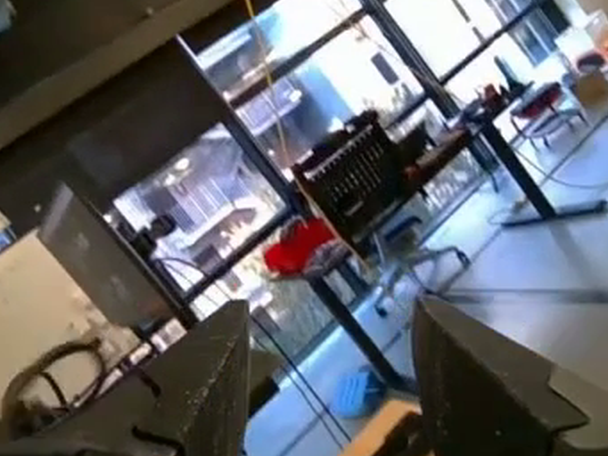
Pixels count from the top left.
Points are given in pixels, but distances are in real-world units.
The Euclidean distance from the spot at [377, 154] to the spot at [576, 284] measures 1138 millimetres.
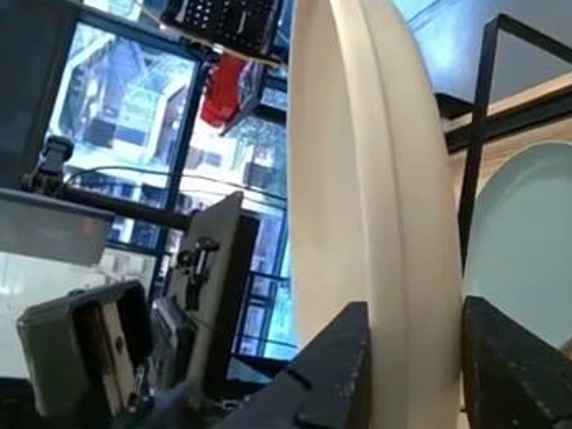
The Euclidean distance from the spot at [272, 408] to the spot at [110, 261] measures 3420 millimetres.
